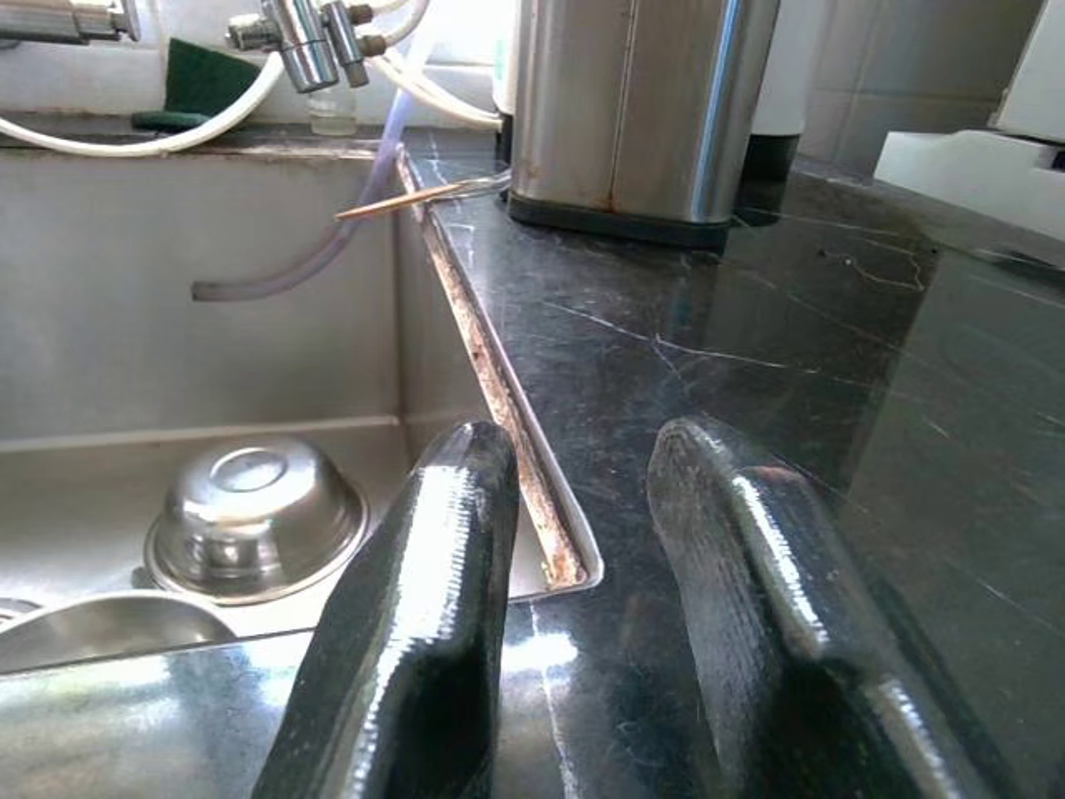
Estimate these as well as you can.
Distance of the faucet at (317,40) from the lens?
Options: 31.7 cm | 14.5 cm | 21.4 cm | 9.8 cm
31.7 cm
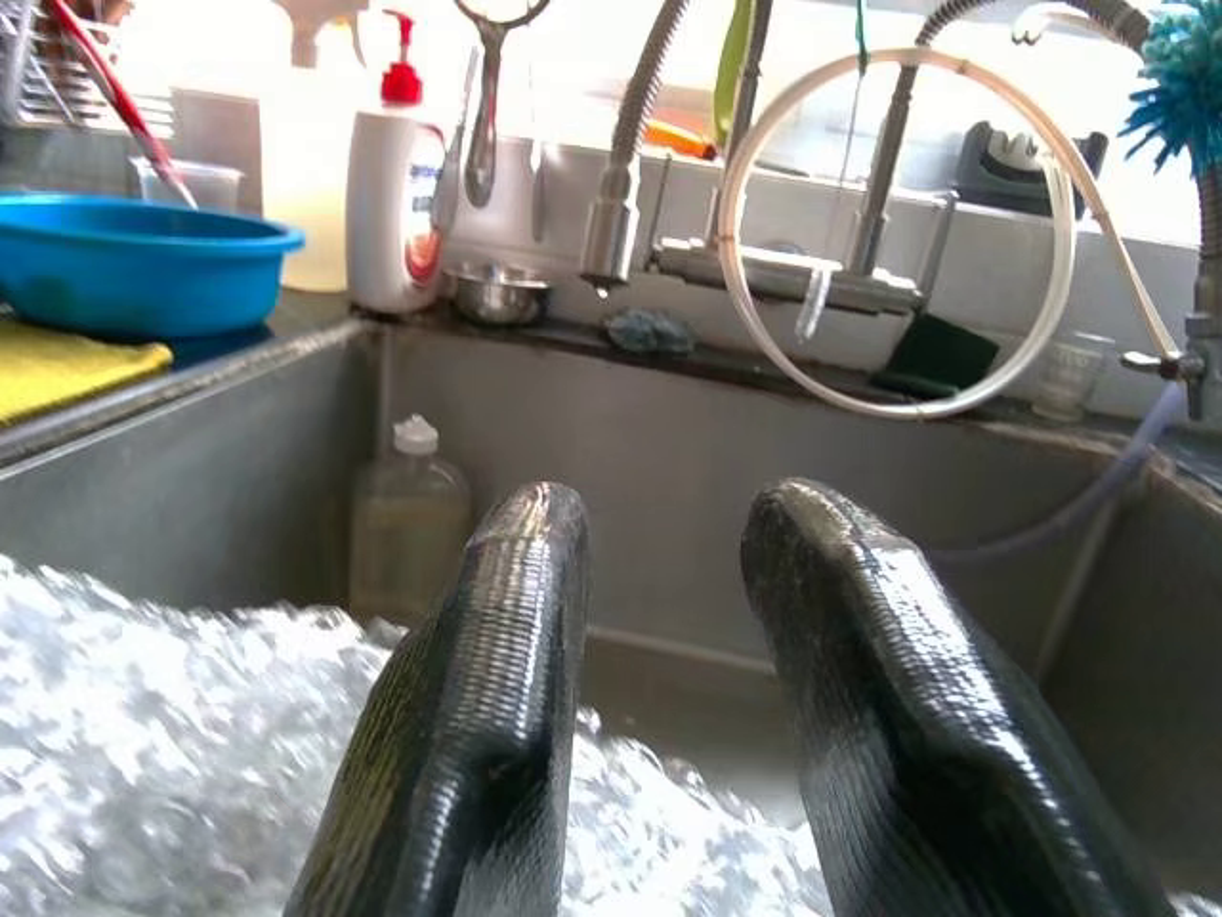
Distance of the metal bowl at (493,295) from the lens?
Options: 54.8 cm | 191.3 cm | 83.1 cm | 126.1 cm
54.8 cm
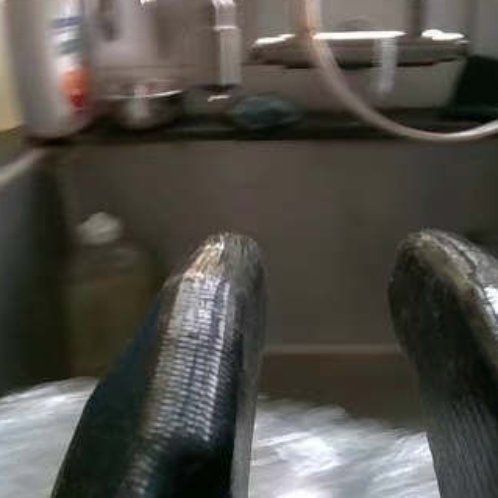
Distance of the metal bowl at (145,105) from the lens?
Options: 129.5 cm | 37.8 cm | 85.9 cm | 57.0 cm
57.0 cm
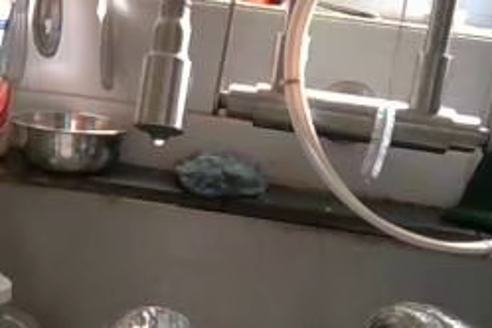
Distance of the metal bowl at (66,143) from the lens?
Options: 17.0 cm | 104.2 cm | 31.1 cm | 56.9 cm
56.9 cm
